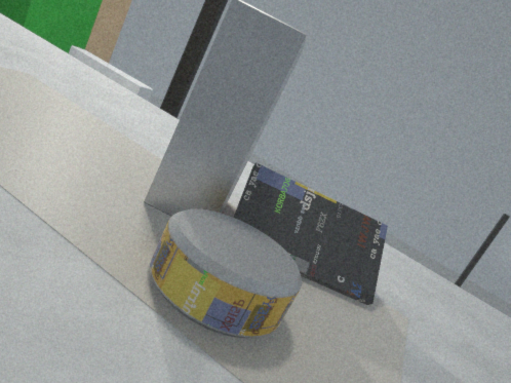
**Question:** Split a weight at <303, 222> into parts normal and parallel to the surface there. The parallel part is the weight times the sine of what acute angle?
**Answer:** 49 deg

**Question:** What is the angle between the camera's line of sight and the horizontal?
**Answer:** 13 deg

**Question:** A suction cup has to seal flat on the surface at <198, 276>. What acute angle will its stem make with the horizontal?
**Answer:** 0 deg

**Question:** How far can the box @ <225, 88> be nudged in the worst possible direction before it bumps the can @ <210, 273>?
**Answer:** 4 centimetres

